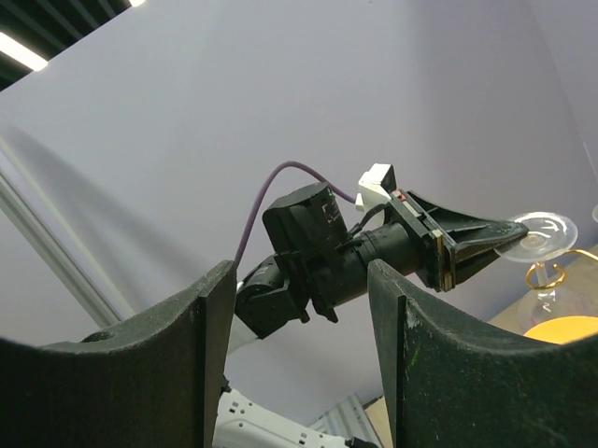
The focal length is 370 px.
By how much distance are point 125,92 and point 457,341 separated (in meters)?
0.775

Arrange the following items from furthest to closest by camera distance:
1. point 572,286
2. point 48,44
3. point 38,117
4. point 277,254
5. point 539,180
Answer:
point 48,44, point 539,180, point 572,286, point 38,117, point 277,254

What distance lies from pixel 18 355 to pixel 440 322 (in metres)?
0.076

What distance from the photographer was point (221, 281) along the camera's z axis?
0.395 feet

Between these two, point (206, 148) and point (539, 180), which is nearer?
point (206, 148)

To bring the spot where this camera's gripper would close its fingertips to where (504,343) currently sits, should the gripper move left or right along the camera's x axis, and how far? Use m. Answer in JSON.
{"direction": "right", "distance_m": 0.037}

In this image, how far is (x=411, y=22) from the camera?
72.4 cm

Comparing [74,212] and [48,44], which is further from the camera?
[48,44]

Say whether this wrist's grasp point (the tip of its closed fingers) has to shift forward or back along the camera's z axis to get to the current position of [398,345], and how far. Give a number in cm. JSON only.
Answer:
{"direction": "back", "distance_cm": 4.8}

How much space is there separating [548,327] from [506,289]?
65.2 centimetres

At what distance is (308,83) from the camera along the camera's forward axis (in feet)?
2.370

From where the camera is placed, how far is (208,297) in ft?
0.342

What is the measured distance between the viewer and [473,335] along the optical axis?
74 mm

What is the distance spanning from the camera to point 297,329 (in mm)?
779

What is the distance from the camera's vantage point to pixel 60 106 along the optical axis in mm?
682

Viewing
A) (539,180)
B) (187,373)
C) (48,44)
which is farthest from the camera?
(48,44)

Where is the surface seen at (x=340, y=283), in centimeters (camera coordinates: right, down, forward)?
(3.4, 5.2, 35.1)

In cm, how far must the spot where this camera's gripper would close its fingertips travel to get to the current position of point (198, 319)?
6.1

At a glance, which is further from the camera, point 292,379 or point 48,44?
point 48,44

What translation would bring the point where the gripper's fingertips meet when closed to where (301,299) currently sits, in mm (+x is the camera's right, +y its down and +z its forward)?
(-3, 54, 214)

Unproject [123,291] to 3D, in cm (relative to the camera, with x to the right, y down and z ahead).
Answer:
(-37.4, 12.9, 75.1)

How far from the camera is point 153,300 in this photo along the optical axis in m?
0.760

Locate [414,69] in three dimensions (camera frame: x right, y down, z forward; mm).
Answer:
(221, -324, 740)

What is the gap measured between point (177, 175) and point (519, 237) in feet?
1.977

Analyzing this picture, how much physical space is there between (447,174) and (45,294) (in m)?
0.853

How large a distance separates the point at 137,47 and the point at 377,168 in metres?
0.542

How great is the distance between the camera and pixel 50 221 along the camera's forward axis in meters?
0.691
